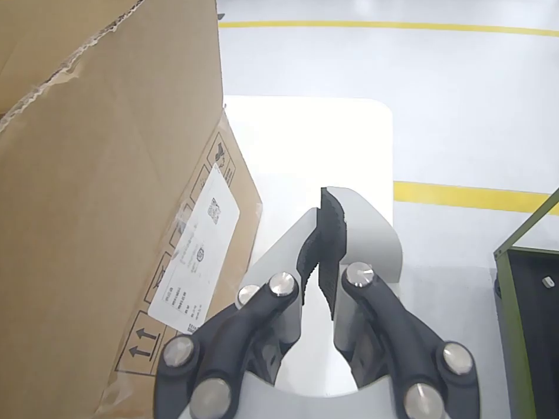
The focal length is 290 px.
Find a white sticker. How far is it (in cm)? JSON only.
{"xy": [181, 301], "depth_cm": 21.1}
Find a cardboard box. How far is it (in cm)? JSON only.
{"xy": [99, 132], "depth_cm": 9.9}
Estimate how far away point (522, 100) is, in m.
1.406
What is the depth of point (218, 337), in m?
0.072
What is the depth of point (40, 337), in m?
0.090
